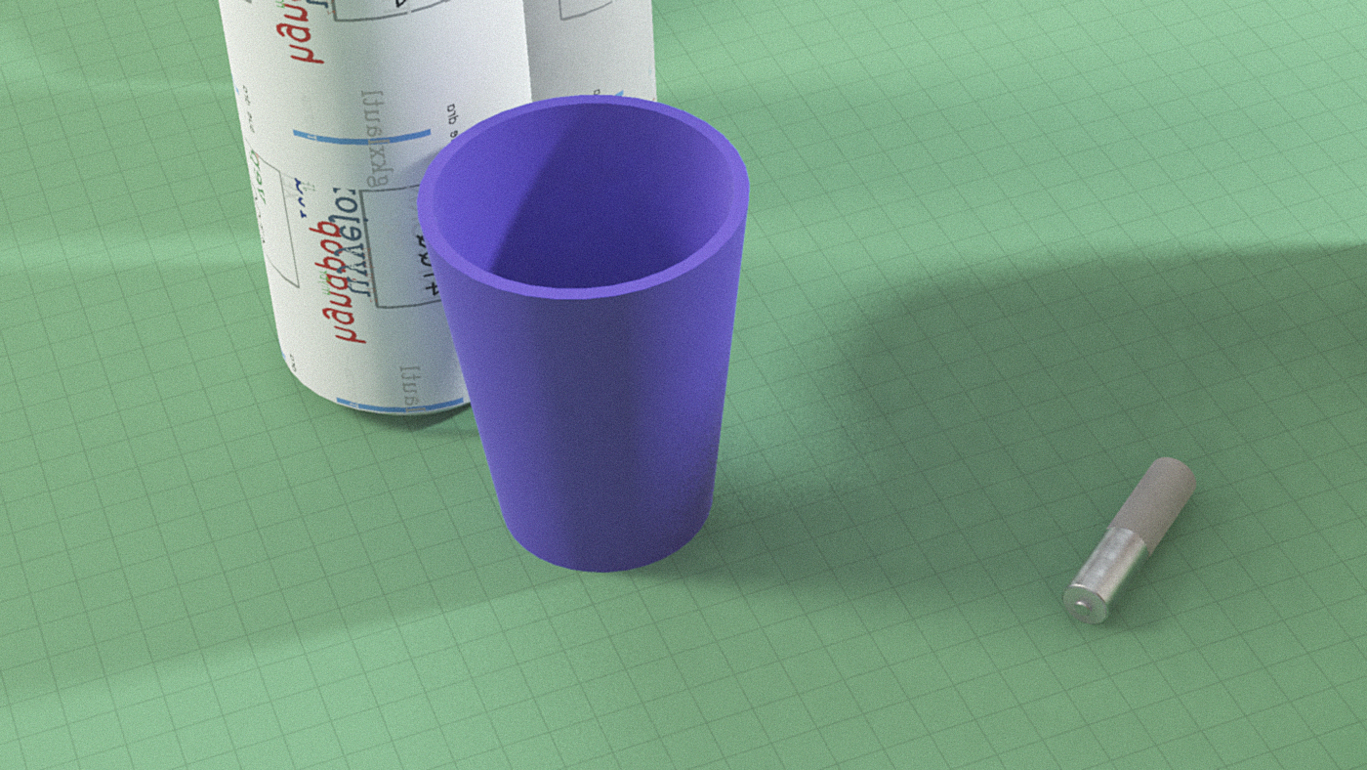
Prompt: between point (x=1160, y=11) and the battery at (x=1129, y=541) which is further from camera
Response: point (x=1160, y=11)

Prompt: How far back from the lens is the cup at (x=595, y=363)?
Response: ~0.536m

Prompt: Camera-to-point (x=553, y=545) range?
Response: ~0.582m

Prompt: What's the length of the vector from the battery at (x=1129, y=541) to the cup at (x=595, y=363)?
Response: ~0.120m

